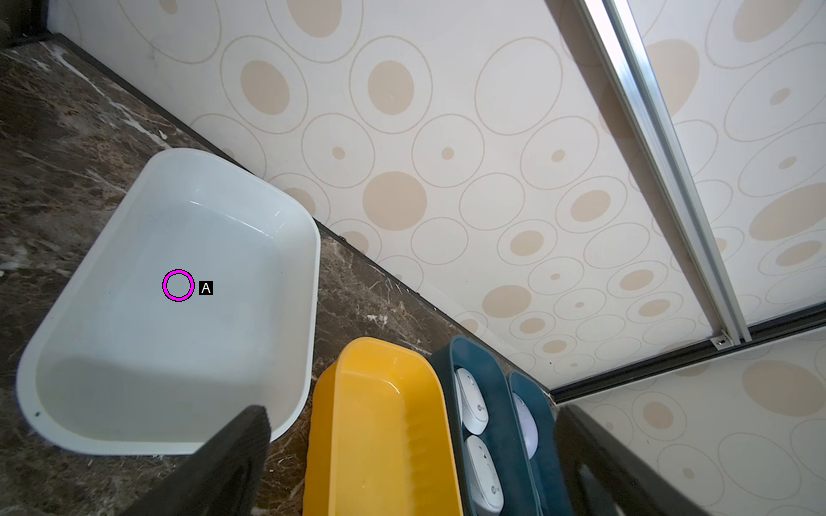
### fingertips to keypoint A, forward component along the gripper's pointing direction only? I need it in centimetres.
17.0

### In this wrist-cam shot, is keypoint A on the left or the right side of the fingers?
left

